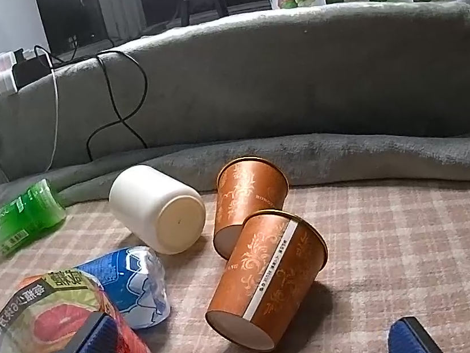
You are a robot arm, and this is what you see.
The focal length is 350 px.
> Before I do anything, I need to know how wide the white cup is. (Unit: m)
0.066 m
> the white cup or the grey blanket roll at (354, 90) nearer to camera
the white cup
